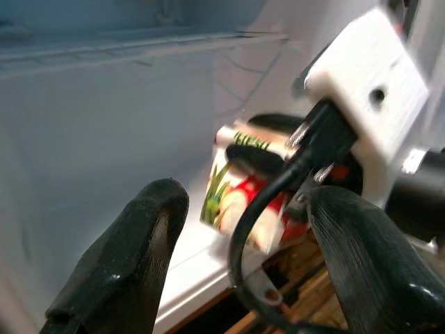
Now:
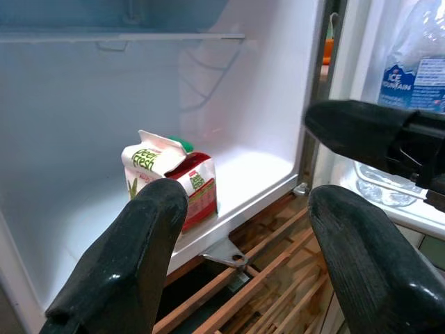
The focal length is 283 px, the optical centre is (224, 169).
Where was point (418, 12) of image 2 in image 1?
out of view
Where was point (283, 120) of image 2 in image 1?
hidden
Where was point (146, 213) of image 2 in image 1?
on the gripper
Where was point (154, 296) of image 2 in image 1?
on the gripper
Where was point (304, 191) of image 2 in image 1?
hidden
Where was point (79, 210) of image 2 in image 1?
hidden
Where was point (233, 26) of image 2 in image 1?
[275, 26]
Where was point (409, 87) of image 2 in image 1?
out of view
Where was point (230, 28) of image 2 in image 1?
[271, 28]
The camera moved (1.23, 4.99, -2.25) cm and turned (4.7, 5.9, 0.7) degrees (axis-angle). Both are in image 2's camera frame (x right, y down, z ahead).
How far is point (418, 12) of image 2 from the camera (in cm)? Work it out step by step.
In image 1: out of view, so can't triangulate
Estimated depth ~ 23.8 cm
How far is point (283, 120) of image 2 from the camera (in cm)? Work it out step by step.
In image 1: hidden, so can't triangulate
Estimated depth ~ 41.5 cm
